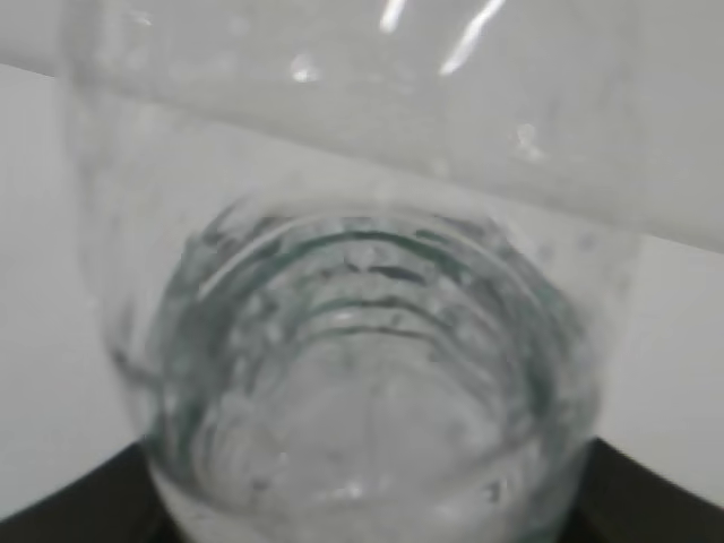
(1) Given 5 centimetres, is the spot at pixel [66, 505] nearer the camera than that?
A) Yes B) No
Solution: B
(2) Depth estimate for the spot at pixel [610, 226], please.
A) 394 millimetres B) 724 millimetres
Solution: A
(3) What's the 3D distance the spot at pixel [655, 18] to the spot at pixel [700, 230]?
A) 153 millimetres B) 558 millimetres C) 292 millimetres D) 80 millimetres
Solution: A
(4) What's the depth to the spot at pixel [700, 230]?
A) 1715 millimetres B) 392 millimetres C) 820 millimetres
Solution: B
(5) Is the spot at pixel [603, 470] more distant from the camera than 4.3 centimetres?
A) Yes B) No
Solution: A
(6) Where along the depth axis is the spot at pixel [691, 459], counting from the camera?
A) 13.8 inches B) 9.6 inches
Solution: B
